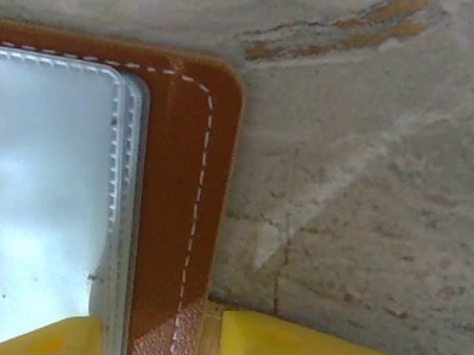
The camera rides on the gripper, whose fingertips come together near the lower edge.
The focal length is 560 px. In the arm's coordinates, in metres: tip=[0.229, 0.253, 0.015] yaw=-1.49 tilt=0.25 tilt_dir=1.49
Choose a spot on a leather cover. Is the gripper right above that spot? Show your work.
Leather cover: pixel (196, 91)
Going straight down, the gripper lands at: (165, 338)
Error right in the picture: about 0.005 m
Error up in the picture: about 0.044 m
Picture right, in the arm's axes = (cos(yaw), sin(yaw)) = (cos(-1.49), sin(-1.49)) = (0.081, -0.997)
Picture up, in the arm's axes = (-sin(yaw), cos(yaw)) = (0.997, 0.081)
Move = error right * picture right + error up * picture up = 0.005 * (0.081, -0.997) + 0.044 * (0.997, 0.081) = (0.044, -0.001) m
Goal = tip + move = (0.229, 0.253) + (0.044, -0.001) = (0.273, 0.252) m
Length of the move = sqrt(0.044^2 + (-0.001)^2) = 0.044 m
Lined up (within 0.02 m)? 0.044 >= 0.02, so no
